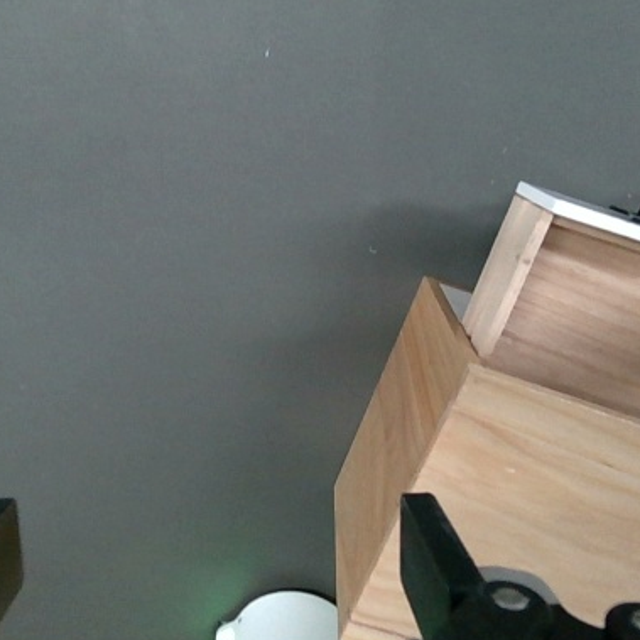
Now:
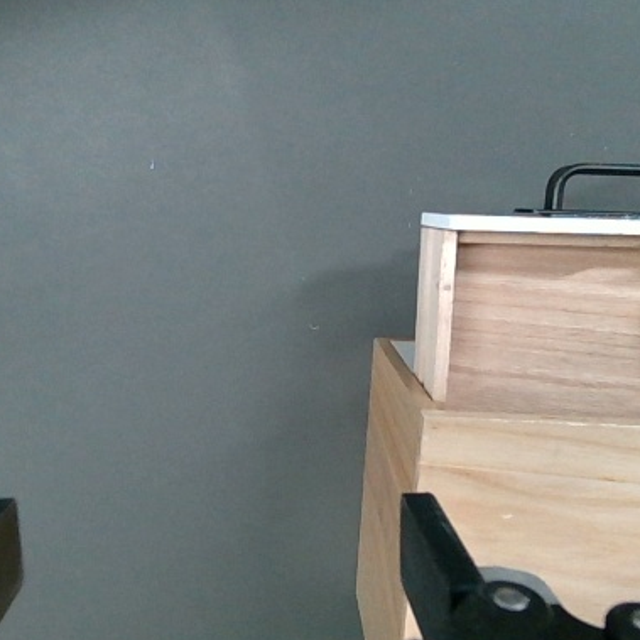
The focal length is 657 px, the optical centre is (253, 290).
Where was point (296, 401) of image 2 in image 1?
[334, 311]
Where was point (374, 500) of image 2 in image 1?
[382, 418]
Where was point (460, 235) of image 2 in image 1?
[555, 218]
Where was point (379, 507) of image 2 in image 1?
[386, 427]
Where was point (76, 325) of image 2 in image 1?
[152, 186]
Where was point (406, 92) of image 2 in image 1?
[535, 50]
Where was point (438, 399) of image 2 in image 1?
[482, 356]
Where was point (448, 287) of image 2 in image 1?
[527, 262]
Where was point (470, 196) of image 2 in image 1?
[558, 170]
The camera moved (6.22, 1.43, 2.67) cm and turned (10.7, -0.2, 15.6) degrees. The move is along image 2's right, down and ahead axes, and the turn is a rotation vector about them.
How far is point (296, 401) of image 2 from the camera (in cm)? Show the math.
Match in image 1: (334, 311)
Lens distortion: small
With the camera's turn undone = (334, 311) rotated by (-10.7, 0.2, -15.6) degrees = (358, 411)
Parallax in x = 358 - 296 = 62 px
Pixels from centre = 358 - 253 = 105 px
Depth = (focal length * move right - pixels from centre * move ahead) / parallax = (657 * 6.22 - 105 * 2.67) / 62 = (4086.54 - 280.35) / 62 = 3806.19 / 62 = 61.4 cm
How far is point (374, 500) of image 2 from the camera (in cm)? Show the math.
Match in image 1: (382, 418)
Lens distortion: small
With the camera's turn undone = (382, 418) rotated by (-10.7, 0.2, -15.6) degrees = (439, 507)
Parallax in x = 439 - 374 = 65 px
Pixels from centre = 439 - 253 = 186 px
Depth = (focal length * move right - pixels from centre * move ahead) / parallax = (657 * 6.22 - 186 * 2.67) / 65 = (4086.54 - 496.62) / 65 = 3589.92 / 65 = 55.2 cm
